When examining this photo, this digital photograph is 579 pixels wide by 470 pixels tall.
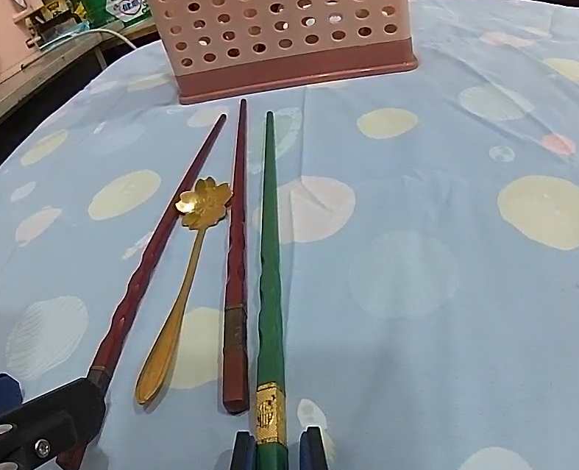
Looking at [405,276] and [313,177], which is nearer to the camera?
[405,276]

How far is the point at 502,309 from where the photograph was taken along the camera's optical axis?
139mm

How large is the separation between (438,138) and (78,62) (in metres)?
0.668

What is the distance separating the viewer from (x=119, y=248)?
0.700ft

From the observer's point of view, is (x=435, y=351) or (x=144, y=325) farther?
(x=144, y=325)

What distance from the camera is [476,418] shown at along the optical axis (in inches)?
4.41

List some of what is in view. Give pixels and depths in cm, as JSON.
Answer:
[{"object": "pink perforated utensil basket", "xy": [278, 9], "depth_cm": 29.7}, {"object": "green chopstick", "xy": [271, 296], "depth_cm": 16.1}, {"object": "gold flower-headed spoon", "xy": [182, 289], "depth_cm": 17.9}]

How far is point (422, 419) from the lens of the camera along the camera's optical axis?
4.55 inches

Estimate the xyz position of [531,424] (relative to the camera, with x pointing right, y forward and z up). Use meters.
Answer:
(0.068, 0.106, -0.049)

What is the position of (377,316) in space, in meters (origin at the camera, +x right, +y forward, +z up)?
(0.029, 0.147, -0.026)

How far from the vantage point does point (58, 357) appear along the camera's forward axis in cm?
16.5

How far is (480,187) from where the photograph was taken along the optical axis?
190mm

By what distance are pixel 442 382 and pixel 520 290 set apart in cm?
4.8

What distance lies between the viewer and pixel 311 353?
0.142 metres

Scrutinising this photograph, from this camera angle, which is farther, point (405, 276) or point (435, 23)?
point (435, 23)

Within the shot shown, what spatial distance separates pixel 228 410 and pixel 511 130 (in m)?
0.200

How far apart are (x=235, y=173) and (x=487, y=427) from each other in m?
0.173

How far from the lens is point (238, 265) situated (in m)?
0.178
